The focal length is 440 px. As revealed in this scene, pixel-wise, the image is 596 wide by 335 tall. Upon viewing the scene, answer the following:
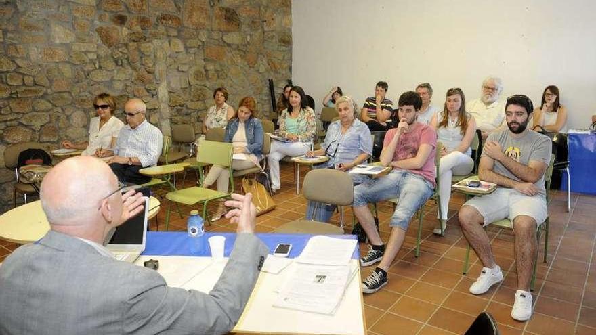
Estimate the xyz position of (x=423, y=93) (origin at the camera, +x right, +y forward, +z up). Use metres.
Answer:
(1.49, 5.17, 0.88)

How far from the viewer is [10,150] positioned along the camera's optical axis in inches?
177

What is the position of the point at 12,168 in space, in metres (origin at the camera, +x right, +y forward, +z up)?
(-2.98, 4.55, -0.01)

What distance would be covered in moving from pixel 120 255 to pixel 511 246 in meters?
3.13

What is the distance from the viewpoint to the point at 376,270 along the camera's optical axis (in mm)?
2973

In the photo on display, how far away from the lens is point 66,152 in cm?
459

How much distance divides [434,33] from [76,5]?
15.9ft

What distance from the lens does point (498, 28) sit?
5.97 m

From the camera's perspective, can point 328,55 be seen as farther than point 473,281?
Yes

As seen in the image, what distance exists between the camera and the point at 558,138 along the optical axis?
4.78m

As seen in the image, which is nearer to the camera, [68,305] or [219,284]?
[68,305]

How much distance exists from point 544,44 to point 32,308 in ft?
20.8

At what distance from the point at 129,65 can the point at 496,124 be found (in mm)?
4719

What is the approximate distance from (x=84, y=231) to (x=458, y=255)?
3.02m

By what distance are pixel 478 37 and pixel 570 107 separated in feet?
5.02

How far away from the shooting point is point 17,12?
15.4ft

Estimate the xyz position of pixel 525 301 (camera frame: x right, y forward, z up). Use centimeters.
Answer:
(137, 262, -80)

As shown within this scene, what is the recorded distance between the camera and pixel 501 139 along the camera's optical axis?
3.14m

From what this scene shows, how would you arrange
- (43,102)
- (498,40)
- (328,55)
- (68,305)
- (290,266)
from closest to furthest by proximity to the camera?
(68,305) < (290,266) < (43,102) < (498,40) < (328,55)

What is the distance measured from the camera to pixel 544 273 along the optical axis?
125 inches

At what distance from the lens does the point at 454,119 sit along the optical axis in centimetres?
433

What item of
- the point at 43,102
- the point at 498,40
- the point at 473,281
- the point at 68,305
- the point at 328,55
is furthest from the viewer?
the point at 328,55
